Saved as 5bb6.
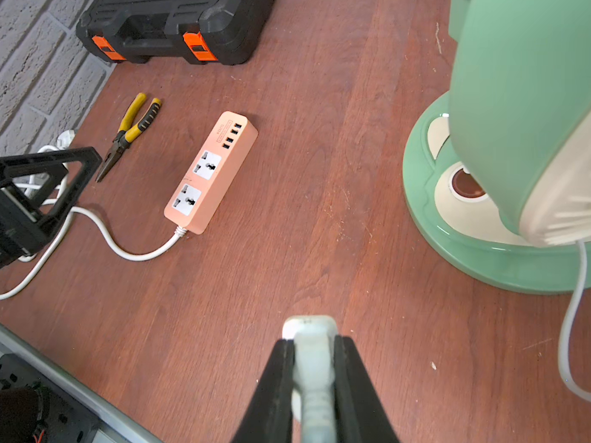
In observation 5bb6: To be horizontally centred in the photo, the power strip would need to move right.
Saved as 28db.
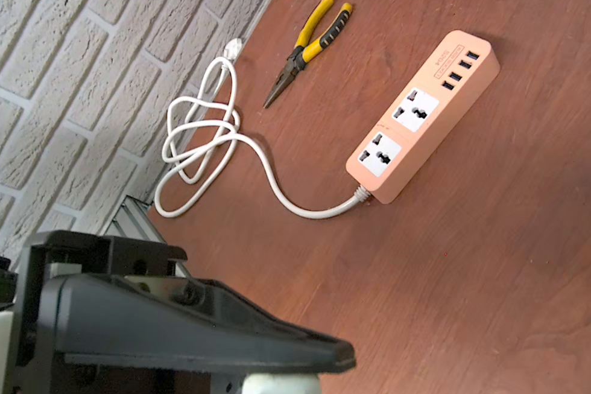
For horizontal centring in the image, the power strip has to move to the left.
